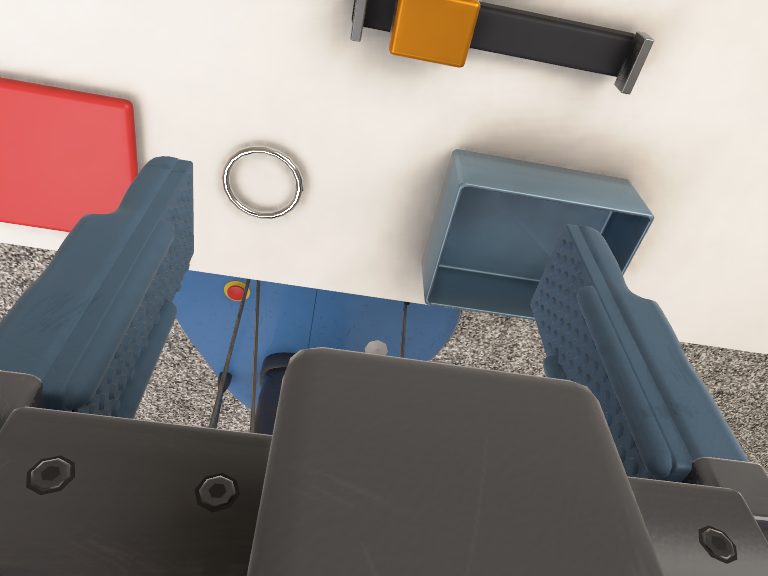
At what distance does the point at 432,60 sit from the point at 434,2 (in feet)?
0.10

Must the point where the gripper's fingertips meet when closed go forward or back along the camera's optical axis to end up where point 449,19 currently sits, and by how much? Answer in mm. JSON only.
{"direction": "forward", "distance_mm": 160}

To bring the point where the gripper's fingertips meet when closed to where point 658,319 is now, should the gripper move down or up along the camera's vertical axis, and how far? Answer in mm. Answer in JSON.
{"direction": "down", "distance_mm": 20}

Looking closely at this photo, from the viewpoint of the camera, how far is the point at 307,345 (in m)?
1.18

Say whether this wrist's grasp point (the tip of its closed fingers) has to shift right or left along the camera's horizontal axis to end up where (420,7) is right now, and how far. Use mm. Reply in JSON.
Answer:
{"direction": "right", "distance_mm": 21}

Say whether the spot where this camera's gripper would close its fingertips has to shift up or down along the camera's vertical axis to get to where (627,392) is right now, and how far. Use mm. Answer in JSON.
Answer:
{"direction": "down", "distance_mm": 33}

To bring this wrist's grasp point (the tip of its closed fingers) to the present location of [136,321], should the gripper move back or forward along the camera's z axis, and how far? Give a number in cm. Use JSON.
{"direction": "back", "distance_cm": 4.4}

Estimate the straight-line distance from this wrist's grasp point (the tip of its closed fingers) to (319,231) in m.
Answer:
0.29

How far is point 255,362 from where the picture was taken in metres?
0.85

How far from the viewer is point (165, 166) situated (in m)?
0.14

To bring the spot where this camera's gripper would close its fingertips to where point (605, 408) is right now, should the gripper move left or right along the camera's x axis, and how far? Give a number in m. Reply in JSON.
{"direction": "right", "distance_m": 0.047}

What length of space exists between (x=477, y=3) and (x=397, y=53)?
0.05 metres

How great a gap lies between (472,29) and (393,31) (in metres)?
0.04

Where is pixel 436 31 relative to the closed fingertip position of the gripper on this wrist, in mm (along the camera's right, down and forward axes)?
(31, -126, 164)

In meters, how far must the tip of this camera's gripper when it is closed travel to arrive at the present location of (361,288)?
0.32

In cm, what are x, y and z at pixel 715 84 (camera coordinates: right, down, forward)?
(21.1, -13.0, 37.6)

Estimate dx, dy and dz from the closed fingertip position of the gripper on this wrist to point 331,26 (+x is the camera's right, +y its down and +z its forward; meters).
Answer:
(-0.029, -0.144, 0.197)

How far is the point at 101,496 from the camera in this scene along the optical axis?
6.3 centimetres

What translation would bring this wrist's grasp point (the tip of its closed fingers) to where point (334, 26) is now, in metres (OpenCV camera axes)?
(-0.028, -0.144, 0.197)

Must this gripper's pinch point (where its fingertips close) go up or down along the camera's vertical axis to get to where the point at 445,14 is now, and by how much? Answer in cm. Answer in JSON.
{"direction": "up", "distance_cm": 13.3}
